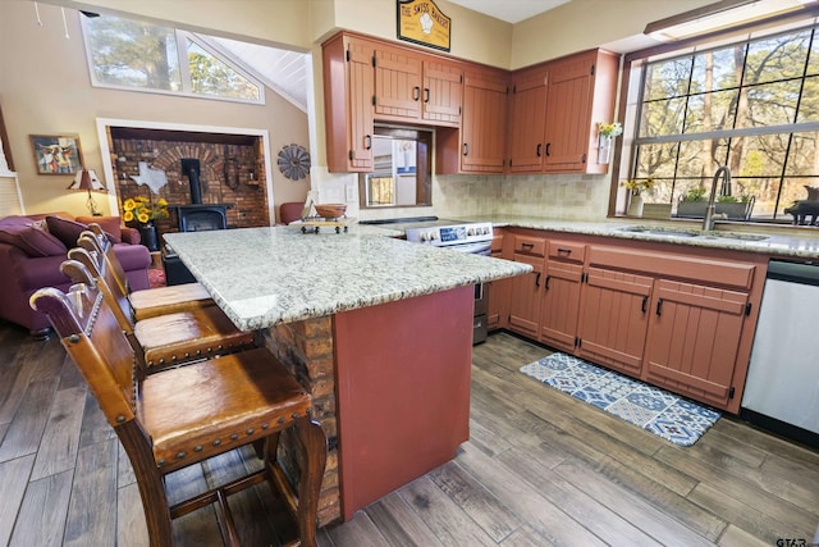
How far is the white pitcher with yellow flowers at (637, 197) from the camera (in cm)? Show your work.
Endpoints: (638, 178), (638, 217)
Physical size: about 29.5 cm
Size in the image = 217 - 178 = 39 px
Focal length: about 390 px
Depth = focal length * physical size / size in the image = 390 * 29.5 / 39 = 295.0 cm
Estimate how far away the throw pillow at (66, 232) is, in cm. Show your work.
Endpoints: (45, 218), (78, 238)
Physical size: about 32.7 cm
Size in the image = sqrt((78 - 45)^2 + (238 - 218)^2) = 39 px
Depth = focal length * physical size / size in the image = 390 * 32.7 / 39 = 327.0 cm
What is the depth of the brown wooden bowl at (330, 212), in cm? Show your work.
Endpoints: (315, 209), (346, 209)
Physical size: about 18.7 cm
Size in the image = 346 - 315 = 31 px
Depth = focal length * physical size / size in the image = 390 * 18.7 / 31 = 235.3 cm
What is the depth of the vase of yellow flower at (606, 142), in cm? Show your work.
Endpoints: (607, 123), (607, 164)
Physical size: about 31.2 cm
Size in the image = 164 - 123 = 41 px
Depth = focal length * physical size / size in the image = 390 * 31.2 / 41 = 296.8 cm
